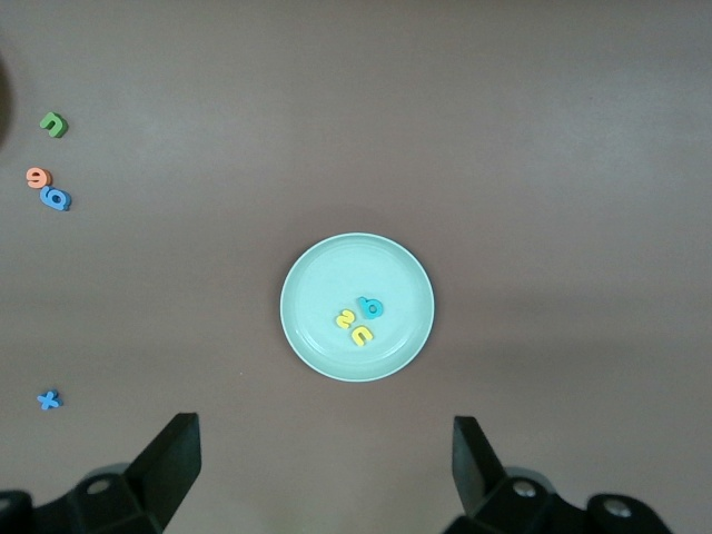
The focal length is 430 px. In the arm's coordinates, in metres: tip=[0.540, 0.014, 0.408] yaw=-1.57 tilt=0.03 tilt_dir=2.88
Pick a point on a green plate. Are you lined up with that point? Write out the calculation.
Green plate: pixel (335, 279)
Going straight down, the gripper lands at: (349, 270)
Offset right in the picture ≈ -0.019 m
Offset up in the picture ≈ -0.012 m
Picture right, in the arm's axes = (cos(yaw), sin(yaw)) = (cos(-1.57), sin(-1.57)) = (0.001, -1.000)
Picture up, in the arm's axes = (-sin(yaw), cos(yaw)) = (1.000, 0.001)
Move = offset right × picture right + offset up × picture up = -0.019 × (0.001, -1.000) + (-0.012) × (1.000, 0.001) = (-0.012, 0.019) m
Goal = tip + move = (0.540, 0.014) + (-0.012, 0.019) = (0.528, 0.033) m
Length of the move = √((-0.012)² + 0.019²) = 0.022 m
Lined up (within 0.02 m)? 0.022 ≥ 0.02, so no
